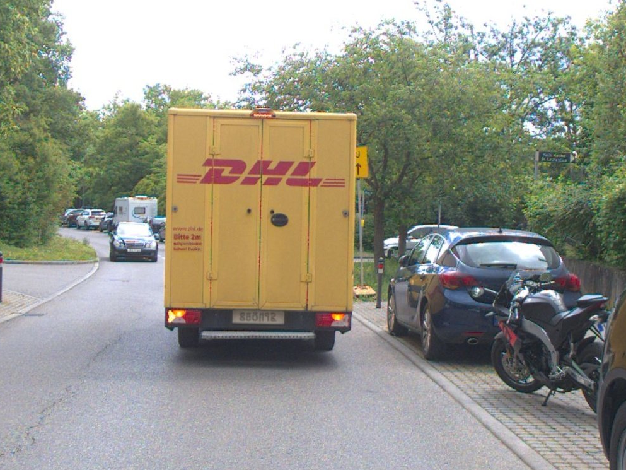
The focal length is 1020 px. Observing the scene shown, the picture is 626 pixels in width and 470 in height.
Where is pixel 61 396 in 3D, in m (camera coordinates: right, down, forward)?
(-2.23, 1.37, 9.01)

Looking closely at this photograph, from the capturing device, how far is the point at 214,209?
10814 millimetres

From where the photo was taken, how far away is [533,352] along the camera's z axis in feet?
29.8

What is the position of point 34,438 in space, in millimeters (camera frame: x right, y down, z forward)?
(-1996, 1392, 7263)

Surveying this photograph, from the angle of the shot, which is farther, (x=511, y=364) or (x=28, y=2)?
(x=28, y=2)

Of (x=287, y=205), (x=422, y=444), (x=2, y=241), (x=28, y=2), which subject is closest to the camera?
(x=422, y=444)

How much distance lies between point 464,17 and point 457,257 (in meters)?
43.7

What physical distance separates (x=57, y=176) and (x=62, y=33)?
13.0 m

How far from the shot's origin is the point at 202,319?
11.0 metres

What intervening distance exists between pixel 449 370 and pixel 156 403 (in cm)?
347

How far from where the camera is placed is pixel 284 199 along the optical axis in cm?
1091

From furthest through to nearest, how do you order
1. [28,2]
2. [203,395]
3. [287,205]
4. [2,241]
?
1. [2,241]
2. [28,2]
3. [287,205]
4. [203,395]

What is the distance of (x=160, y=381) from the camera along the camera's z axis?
33.0ft

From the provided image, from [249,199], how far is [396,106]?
42.4 ft

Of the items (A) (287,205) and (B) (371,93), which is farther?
(B) (371,93)

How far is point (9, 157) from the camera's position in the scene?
3482cm

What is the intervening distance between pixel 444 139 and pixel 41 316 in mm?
10976

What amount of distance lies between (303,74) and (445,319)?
14.0 metres

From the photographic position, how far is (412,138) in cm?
2269

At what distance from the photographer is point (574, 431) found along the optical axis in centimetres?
768

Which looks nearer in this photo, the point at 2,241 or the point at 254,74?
the point at 254,74

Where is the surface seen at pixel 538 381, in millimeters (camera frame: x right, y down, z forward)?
(2093, 1302, 9535)

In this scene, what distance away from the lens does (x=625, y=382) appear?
5.34 metres
